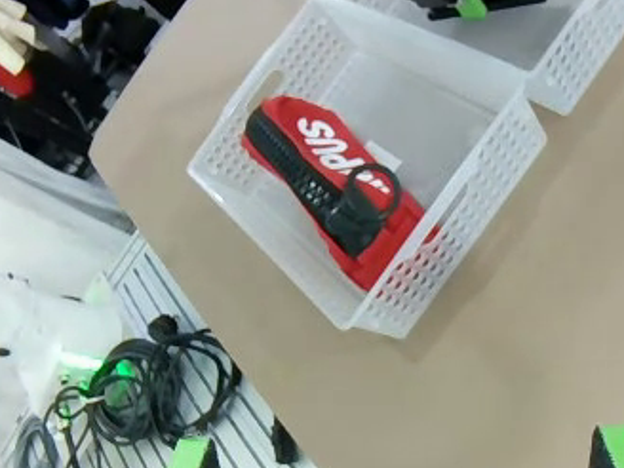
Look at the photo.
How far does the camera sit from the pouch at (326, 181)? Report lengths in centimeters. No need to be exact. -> 49 centimeters
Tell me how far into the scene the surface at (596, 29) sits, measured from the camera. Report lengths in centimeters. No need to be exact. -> 46 centimeters
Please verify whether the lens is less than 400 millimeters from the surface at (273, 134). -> no
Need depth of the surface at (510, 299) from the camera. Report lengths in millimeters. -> 476 millimeters
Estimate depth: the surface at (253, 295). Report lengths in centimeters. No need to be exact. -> 65 centimeters
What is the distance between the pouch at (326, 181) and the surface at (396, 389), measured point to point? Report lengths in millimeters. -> 163 millimeters
